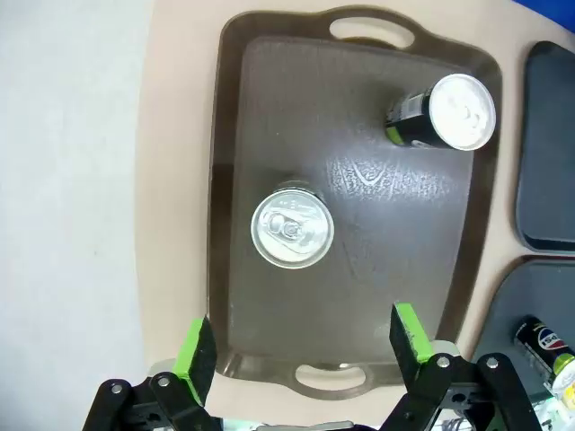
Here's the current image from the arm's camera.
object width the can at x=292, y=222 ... 0.052 m
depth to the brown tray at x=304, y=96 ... 0.302 m
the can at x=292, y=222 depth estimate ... 0.208 m
